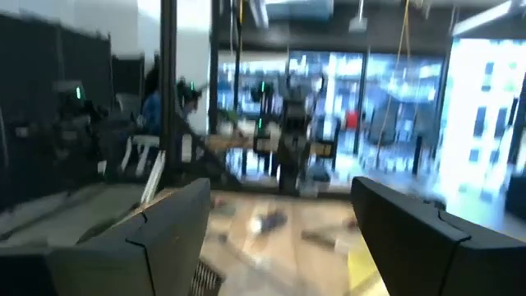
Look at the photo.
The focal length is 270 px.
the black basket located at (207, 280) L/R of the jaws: Left
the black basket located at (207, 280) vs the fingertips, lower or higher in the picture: Lower
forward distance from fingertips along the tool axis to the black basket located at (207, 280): 17cm
